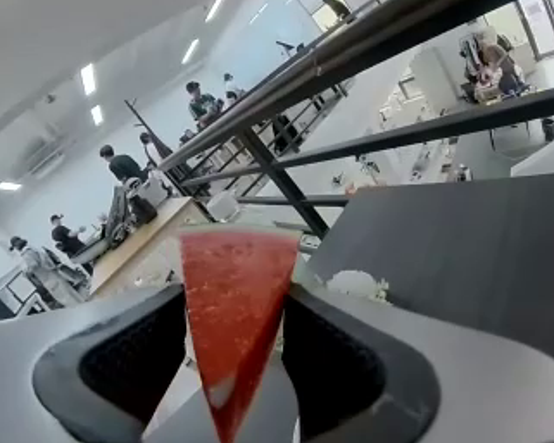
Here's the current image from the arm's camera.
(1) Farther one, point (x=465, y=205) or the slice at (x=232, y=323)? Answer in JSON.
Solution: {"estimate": "point (x=465, y=205)"}
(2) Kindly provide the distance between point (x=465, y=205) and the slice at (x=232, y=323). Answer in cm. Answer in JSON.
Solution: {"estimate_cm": 37.5}
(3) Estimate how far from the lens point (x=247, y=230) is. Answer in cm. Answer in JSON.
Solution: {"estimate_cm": 10.5}
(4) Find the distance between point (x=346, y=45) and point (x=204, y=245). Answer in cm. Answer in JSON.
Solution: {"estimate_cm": 44.3}
